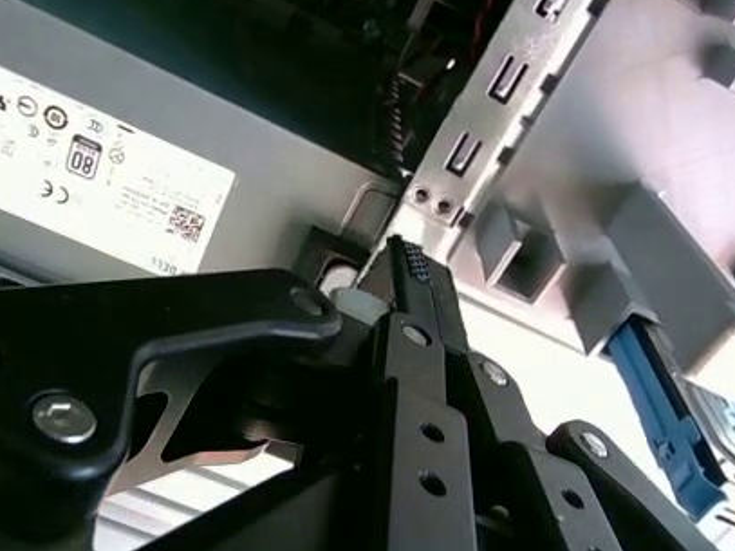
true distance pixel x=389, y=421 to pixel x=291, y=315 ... 2.6 centimeters.
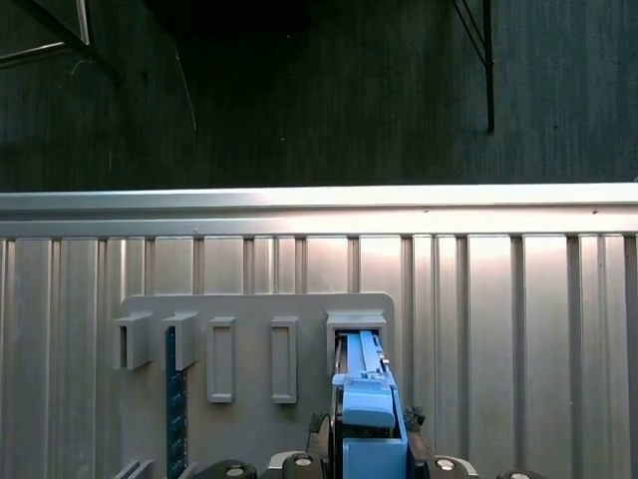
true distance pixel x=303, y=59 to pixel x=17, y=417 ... 104.0 centimeters.
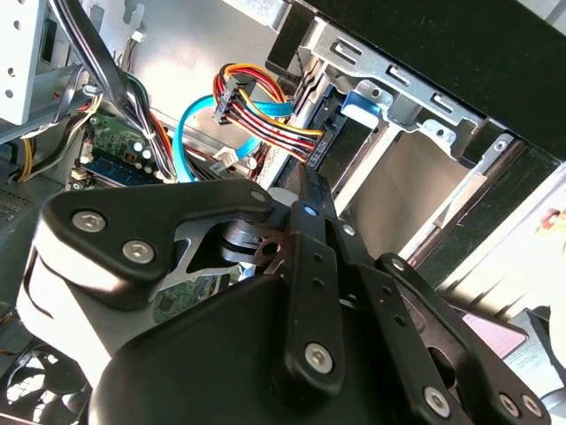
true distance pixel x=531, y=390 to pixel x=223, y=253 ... 9.0 centimeters.
